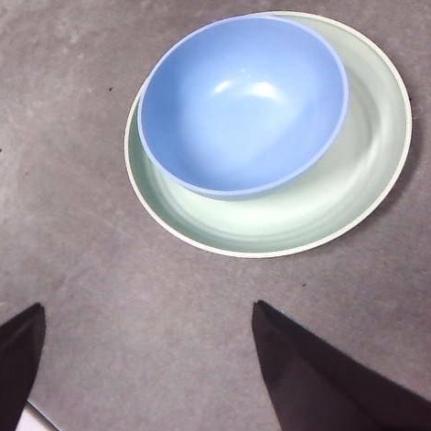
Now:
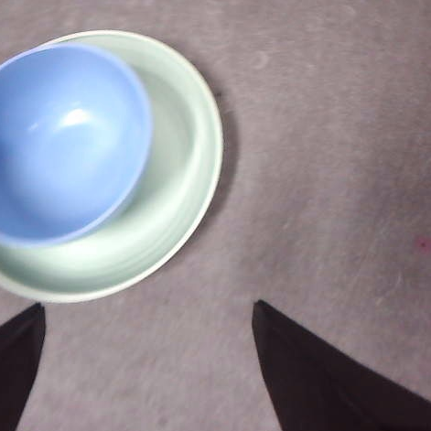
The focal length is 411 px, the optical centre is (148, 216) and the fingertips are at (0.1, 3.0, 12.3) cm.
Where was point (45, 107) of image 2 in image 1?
[231, 74]
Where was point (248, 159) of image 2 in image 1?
[428, 170]
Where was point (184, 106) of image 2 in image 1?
[370, 101]
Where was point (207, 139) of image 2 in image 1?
[389, 139]
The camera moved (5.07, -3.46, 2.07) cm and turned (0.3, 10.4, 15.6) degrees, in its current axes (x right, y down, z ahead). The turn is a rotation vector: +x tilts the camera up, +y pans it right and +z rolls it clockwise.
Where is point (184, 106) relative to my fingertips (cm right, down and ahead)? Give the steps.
Match in image 1: (370, 101)
Lens distortion: small
With the camera's turn undone = (370, 101) rotated by (-0.3, -10.4, -15.6) degrees = (247, 69)
Parallax in x = 247 - 184 = 63 px
Pixels from centre = 247 - 148 = 99 px
Depth = (focal length * move right - pixels from centre * move ahead) / parallax = (411 * 5.07 - 99 * 2.07) / 63 = (2083.77 - 204.93) / 63 = 1878.84 / 63 = 29.8 cm
Right of the camera = (x - centre x) * depth / focal length = (184 - 148) * 29.8 / 411 = 2.6 cm
Down from the camera = (y - centre y) * depth / focal length = (106 - 216) * 29.8 / 411 = -8.0 cm
From the fingertips = (right, down, depth) - fingertips = (2.6, -8.0, 29.8) - (0.1, 3.0, 12.3) = (2.5, -11.0, 17.5) cm
If I closed now, would that point be between the fingertips? no
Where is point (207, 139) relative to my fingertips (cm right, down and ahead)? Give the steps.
Match in image 1: (389, 139)
Lens distortion: small
With the camera's turn undone = (389, 139) rotated by (-0.3, -10.4, -15.6) degrees = (272, 100)
Parallax in x = 272 - 207 = 65 px
Pixels from centre = 272 - 148 = 124 px
Depth = (focal length * move right - pixels from centre * move ahead) / parallax = (411 * 5.07 - 124 * 2.07) / 65 = (2083.77 - 256.68) / 65 = 1827.09 / 65 = 28.1 cm
Right of the camera = (x - centre x) * depth / focal length = (207 - 148) * 28.1 / 411 = 4.0 cm
Down from the camera = (y - centre y) * depth / focal length = (139 - 216) * 28.1 / 411 = -5.3 cm
From the fingertips = (right, down, depth) - fingertips = (4.0, -5.3, 28.1) - (0.1, 3.0, 12.3) = (3.9, -8.3, 15.8) cm
If I closed now, would that point be between the fingertips? no
